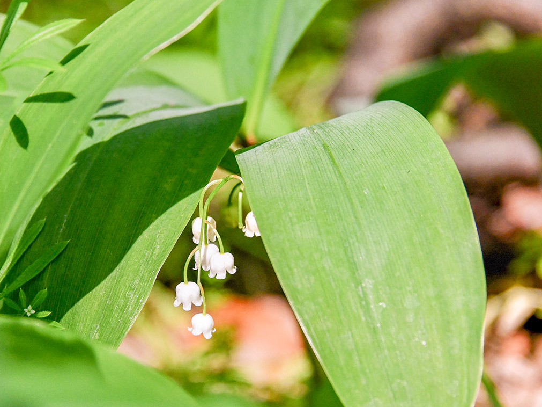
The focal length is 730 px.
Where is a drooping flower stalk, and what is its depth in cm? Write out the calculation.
Location: (208, 255)
Edge pixels: (192, 332), (230, 174)
Size in the image = sqrt((230 - 192)^2 + (332 - 174)^2) = 163 px
Actual size: about 4.1 cm
Depth = focal length * actual size / size in the image = 730 * 4.1 / 163 = 18.4 cm
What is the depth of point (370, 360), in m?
0.137
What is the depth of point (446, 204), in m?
0.152
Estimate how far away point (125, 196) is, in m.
0.180
